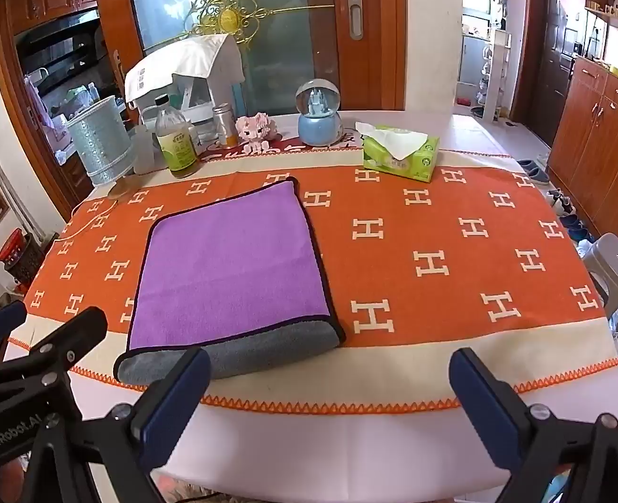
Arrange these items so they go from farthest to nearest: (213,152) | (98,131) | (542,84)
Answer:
(542,84), (213,152), (98,131)

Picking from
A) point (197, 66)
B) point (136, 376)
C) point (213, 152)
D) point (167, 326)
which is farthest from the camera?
point (213, 152)

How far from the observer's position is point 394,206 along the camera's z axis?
464 mm

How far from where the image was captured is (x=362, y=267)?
388mm

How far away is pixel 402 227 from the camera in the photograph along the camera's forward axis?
0.430 meters

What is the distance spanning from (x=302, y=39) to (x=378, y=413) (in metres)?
0.902

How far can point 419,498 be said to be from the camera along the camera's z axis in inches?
7.45

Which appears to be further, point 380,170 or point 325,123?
point 325,123

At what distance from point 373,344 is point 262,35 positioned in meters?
0.848

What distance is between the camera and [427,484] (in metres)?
0.197

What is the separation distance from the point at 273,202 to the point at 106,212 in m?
0.451

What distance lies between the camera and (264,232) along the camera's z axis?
44.9 centimetres

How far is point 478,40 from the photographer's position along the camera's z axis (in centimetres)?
210.0

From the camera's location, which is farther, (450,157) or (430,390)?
(450,157)

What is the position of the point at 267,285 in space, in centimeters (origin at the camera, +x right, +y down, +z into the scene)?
(-5.6, 4.4, 38.1)

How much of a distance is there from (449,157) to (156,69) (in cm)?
75.9

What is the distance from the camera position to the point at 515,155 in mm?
1937

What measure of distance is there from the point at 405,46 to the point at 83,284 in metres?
0.957

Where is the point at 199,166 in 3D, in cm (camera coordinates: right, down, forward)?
(-26.8, -20.8, 64.9)

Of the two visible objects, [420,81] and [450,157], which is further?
[420,81]

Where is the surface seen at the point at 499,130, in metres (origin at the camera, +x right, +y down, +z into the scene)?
(1.892, -1.265, 2.283)

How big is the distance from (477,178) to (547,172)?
6.588 feet

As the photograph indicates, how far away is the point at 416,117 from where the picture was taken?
0.729 meters
